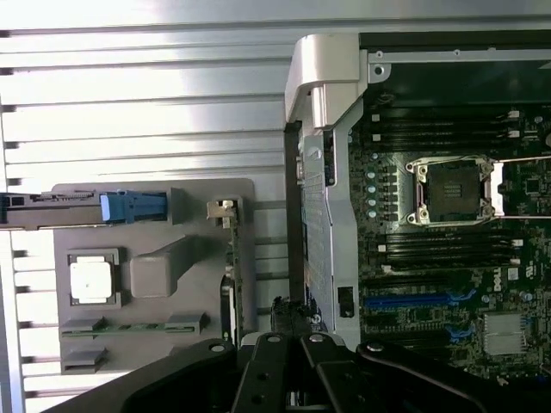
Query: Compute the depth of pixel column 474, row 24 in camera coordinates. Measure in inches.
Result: 14.7 in
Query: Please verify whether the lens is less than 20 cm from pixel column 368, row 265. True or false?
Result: False
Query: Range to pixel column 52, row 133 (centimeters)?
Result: 37.0 cm
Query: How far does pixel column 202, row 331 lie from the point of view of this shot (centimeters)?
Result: 37.6 cm
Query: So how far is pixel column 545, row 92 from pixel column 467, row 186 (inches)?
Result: 4.3 in
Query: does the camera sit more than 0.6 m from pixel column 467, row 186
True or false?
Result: False
